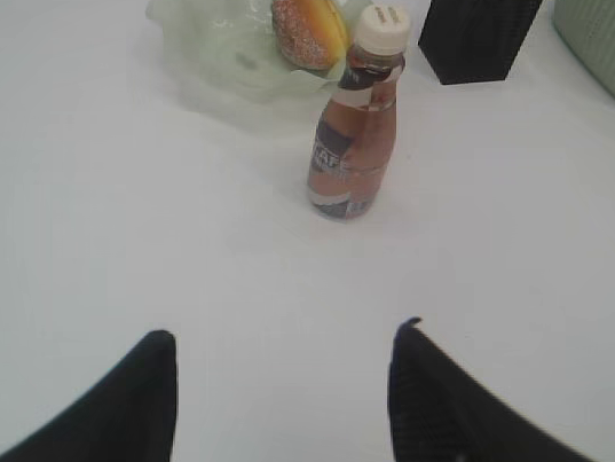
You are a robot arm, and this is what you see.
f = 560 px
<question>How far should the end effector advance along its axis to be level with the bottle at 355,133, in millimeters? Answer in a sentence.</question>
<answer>Only counting the approach direction, the bottle at 355,133 is forward of the fingertip plane by 283 millimeters.</answer>
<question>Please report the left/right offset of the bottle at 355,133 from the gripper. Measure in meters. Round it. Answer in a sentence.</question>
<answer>The side offset from the fingertips to the bottle at 355,133 works out to 0.05 meters right.</answer>
